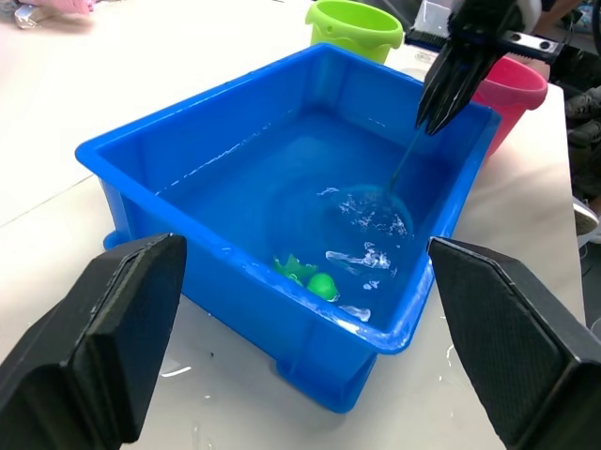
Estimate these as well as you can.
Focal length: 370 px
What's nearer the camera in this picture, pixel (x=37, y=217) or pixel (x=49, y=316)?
pixel (x=49, y=316)
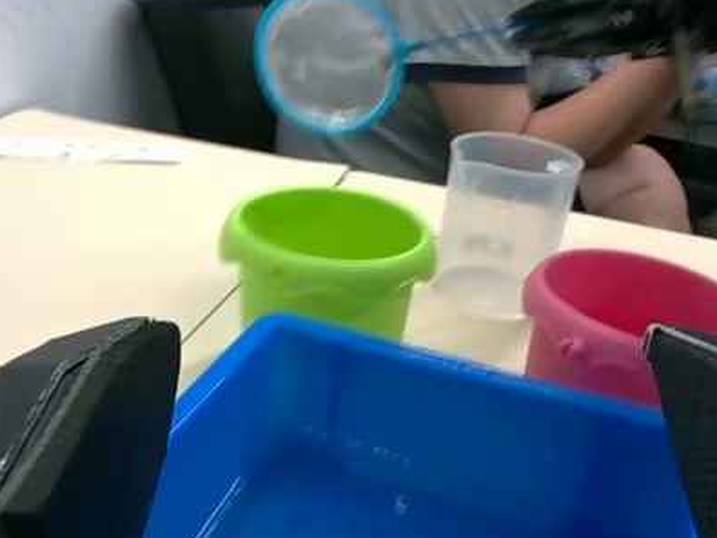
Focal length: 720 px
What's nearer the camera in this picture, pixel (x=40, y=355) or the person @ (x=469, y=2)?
pixel (x=40, y=355)
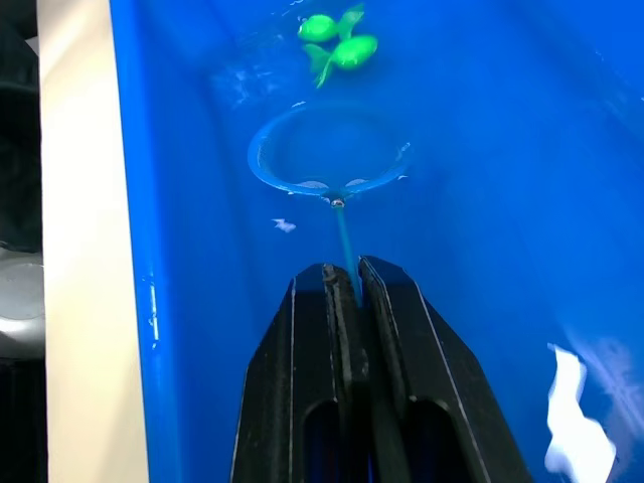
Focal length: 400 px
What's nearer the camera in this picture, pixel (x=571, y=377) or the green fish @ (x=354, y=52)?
pixel (x=571, y=377)
